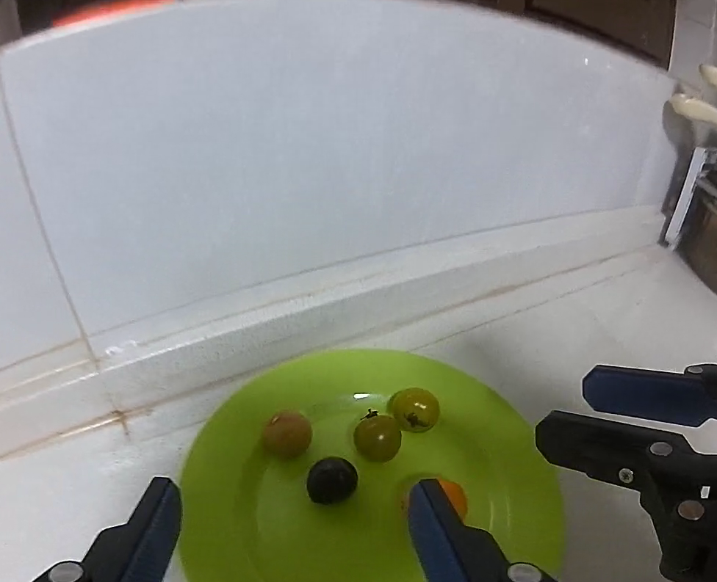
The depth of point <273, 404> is 10.6 inches.
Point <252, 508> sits 8.6 inches from the camera.
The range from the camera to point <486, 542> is 3.3 inches.
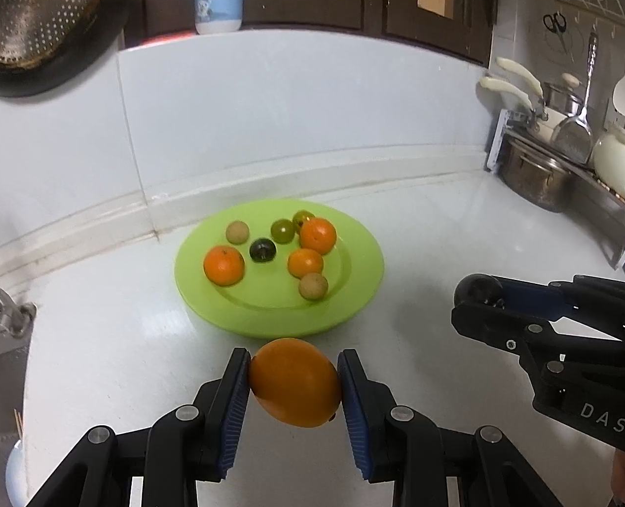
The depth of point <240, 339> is 9.7 inches.
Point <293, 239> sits 13.8 inches from the camera.
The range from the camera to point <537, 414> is 7.4 inches.
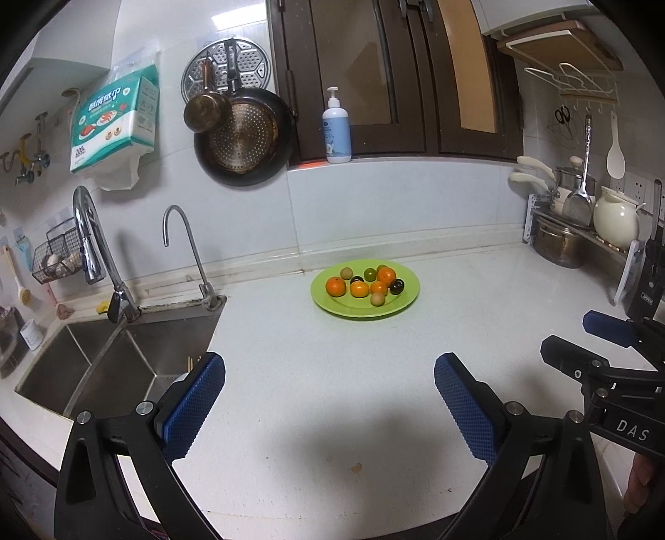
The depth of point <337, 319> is 17.6 inches.
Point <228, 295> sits 22.1 inches from the camera.
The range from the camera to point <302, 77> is 18.3 inches.
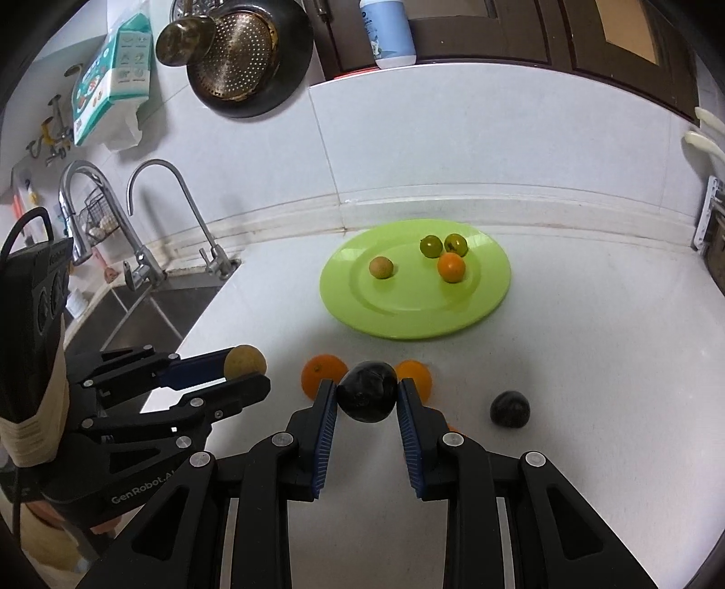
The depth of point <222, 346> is 12.0 inches.
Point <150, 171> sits 16.8 inches from the camera.
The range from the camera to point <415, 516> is 5.7 inches.
